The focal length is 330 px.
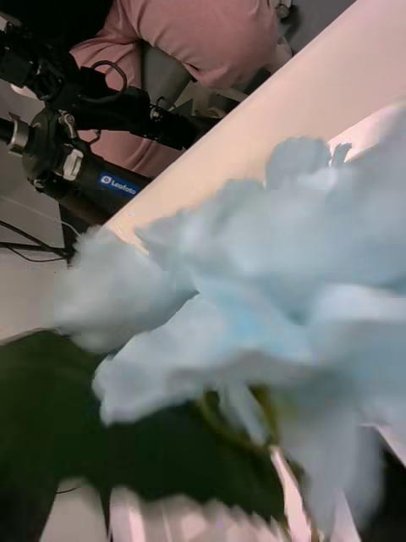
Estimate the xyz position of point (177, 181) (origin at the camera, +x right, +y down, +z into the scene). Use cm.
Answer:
(-2.8, -10.3, 38.3)

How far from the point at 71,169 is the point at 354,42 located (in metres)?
0.393

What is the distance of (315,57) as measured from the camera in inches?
10.95

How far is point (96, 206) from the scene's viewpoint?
63.7 cm

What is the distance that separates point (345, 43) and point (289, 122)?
0.069 m

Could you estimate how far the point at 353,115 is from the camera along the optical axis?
10.05 inches

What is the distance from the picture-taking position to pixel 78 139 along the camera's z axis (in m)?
0.492

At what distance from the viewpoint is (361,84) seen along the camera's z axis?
0.253 m

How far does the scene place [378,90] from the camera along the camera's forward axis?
0.801 ft

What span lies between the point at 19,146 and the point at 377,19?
0.469 m

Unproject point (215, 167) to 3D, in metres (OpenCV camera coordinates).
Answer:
(0.015, -0.109, 0.346)

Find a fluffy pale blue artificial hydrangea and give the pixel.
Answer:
(254, 312)

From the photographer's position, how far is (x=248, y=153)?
319 mm

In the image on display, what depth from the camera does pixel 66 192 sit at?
58.6cm

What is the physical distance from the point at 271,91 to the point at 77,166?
0.311 m
